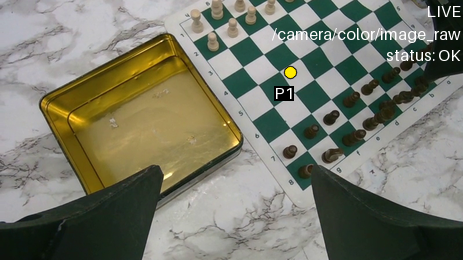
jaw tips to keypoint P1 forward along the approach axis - 21.9 centimetres
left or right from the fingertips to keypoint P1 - right
